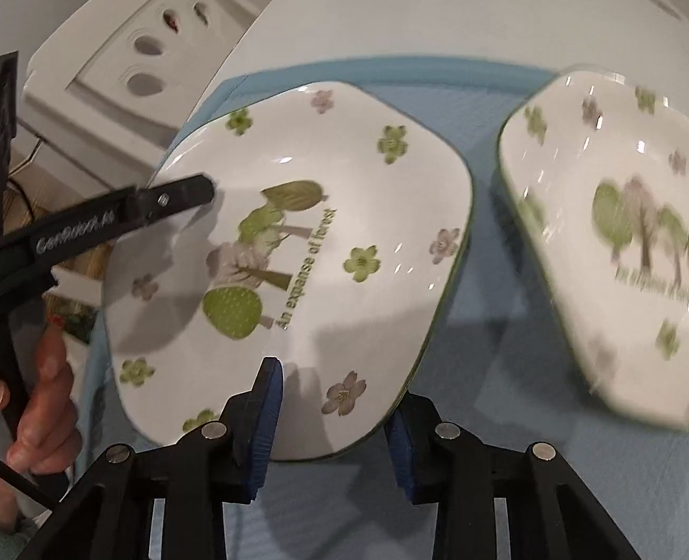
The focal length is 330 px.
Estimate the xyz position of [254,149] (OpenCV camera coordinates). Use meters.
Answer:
(-0.050, -0.075, 0.171)

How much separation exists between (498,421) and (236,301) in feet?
0.42

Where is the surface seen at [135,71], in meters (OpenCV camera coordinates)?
(-0.237, -0.247, 0.265)

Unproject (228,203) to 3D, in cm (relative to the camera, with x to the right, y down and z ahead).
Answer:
(-6.4, -4.3, 16.9)

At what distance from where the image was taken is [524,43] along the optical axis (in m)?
0.18

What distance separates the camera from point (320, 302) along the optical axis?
0.444ft

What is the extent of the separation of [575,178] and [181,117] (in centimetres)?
39.5

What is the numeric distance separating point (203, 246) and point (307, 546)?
0.16m

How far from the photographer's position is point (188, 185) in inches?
6.24

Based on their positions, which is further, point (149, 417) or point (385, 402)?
point (149, 417)

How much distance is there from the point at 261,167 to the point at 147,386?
0.13 m

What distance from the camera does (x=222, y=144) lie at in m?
0.17

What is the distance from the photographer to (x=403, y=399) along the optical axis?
92 millimetres

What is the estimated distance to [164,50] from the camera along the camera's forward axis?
291mm

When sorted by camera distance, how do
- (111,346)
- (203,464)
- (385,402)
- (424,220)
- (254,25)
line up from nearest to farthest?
(203,464)
(385,402)
(424,220)
(111,346)
(254,25)

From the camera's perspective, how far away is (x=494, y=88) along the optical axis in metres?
0.16

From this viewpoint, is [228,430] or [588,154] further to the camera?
[588,154]

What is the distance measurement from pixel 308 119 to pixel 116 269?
0.460 feet

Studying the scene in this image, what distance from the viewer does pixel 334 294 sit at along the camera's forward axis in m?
0.13

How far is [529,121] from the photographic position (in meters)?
0.12

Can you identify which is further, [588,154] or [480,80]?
[480,80]

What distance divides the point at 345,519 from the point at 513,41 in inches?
13.30

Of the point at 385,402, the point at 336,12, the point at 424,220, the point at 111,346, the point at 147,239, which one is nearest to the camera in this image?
the point at 385,402
